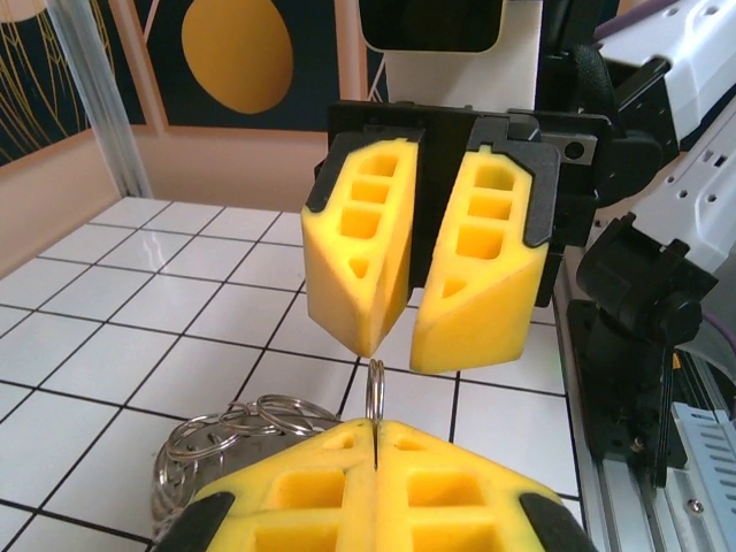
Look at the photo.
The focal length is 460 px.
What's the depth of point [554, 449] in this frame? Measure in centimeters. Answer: About 37.3 cm.
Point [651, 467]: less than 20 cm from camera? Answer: No.
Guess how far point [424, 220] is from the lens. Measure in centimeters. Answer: About 16.7 cm.
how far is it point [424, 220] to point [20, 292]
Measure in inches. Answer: About 24.2 in.
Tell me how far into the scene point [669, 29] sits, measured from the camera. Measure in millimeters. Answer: About 239 mm.
